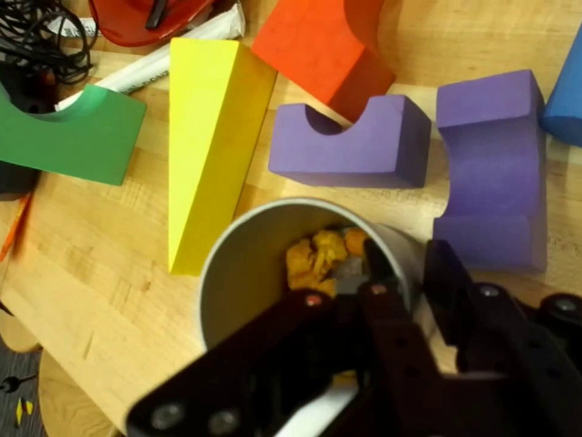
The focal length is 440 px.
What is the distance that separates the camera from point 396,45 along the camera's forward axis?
0.246 meters

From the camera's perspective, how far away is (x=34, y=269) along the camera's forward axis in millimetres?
482

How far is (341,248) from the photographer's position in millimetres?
219

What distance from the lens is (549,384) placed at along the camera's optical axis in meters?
0.080

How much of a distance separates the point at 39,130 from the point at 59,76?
18.2 cm

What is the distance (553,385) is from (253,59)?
254 millimetres

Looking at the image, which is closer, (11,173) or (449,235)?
(449,235)

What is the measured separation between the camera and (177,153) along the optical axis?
297mm

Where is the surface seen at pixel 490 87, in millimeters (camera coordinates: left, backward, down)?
(-79, -170, -52)

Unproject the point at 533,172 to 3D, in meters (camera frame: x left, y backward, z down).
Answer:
(-0.095, -0.167, -0.018)

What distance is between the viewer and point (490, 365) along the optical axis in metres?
0.101

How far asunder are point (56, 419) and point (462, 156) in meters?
1.208

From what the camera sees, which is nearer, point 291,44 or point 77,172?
point 291,44

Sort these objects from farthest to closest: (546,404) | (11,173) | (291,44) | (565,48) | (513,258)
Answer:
(11,173) → (291,44) → (565,48) → (513,258) → (546,404)

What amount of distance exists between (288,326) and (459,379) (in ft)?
0.130

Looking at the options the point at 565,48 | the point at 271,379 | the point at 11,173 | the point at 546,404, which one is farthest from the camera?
the point at 11,173

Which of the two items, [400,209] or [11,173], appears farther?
[11,173]

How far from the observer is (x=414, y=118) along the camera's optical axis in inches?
8.17

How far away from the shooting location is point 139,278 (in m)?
0.368

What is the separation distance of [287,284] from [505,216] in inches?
4.28

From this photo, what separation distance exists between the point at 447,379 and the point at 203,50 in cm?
26.3

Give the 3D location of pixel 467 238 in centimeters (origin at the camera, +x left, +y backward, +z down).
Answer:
(-7.2, -17.6, 0.8)

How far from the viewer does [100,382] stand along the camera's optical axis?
379 millimetres
